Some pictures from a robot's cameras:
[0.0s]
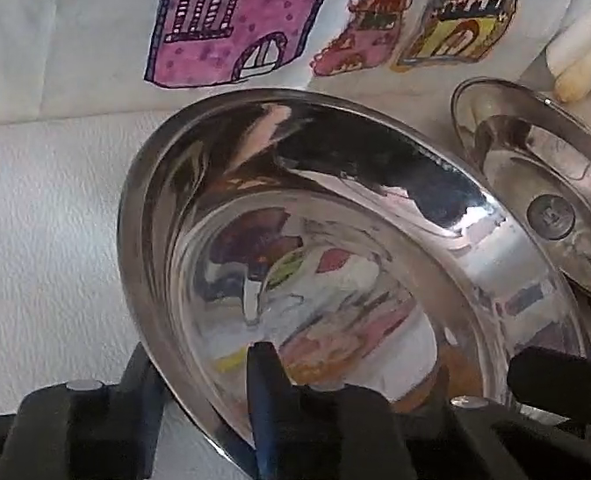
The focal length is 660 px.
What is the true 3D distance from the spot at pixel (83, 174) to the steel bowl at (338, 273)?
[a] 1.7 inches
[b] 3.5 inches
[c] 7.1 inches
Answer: [b]
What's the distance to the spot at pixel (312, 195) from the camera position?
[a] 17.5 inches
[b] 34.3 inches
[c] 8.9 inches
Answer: [c]
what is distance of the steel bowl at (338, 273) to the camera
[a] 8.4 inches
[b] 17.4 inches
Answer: [a]
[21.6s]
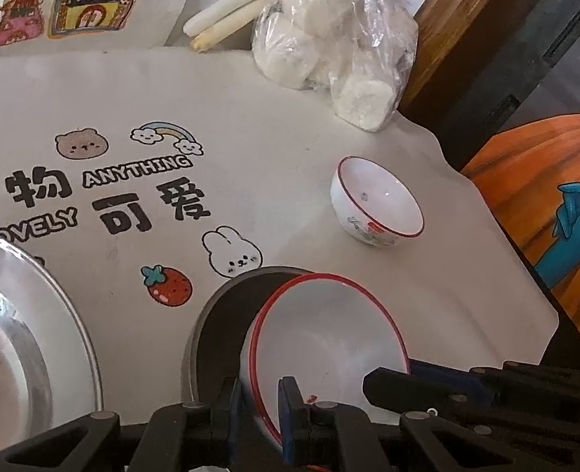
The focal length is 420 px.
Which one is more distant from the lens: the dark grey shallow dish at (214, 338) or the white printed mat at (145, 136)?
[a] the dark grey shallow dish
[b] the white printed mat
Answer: [b]
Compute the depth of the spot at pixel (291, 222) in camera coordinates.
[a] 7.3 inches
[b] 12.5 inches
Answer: [b]
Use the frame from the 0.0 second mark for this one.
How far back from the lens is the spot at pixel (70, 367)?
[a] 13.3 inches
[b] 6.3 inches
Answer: [b]
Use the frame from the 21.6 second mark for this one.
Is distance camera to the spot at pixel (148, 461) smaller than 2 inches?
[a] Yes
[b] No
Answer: [b]
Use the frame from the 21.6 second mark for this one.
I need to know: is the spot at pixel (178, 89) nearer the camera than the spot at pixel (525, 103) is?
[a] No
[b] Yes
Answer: [b]
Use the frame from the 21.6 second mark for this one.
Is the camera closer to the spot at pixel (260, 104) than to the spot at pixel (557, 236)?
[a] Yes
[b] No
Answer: [a]
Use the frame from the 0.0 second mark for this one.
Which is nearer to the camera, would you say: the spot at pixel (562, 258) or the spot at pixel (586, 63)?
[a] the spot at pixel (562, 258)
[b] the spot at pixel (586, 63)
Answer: [a]
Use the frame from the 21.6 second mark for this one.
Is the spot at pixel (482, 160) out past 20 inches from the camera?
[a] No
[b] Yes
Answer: [b]
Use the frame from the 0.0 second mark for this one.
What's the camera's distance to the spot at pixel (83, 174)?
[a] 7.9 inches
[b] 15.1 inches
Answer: [a]
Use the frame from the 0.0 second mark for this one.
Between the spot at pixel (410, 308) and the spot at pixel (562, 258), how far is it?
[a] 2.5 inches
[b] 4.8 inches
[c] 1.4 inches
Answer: [b]
